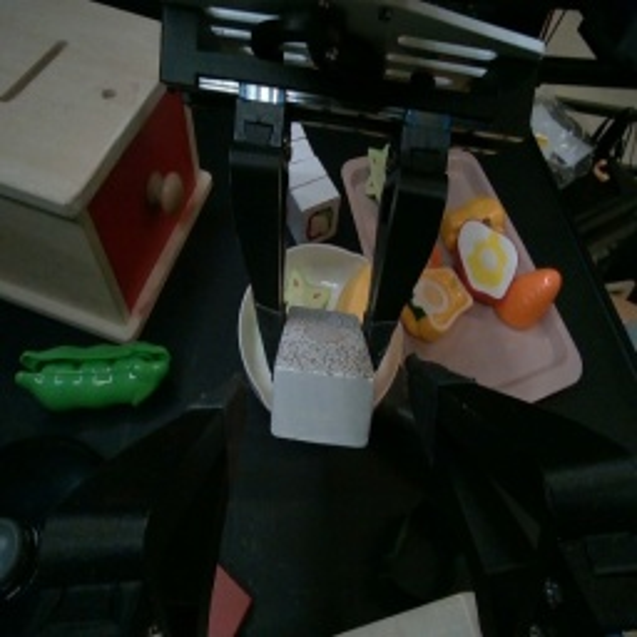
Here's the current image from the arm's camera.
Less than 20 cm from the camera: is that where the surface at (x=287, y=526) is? nope
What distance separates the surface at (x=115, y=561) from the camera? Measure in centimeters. 6.9 cm
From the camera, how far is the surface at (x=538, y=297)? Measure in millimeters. 347 mm
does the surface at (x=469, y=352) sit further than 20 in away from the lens nope
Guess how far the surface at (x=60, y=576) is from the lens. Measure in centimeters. 6.8 cm
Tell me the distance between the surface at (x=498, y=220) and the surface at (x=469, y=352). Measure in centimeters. 12.8 cm
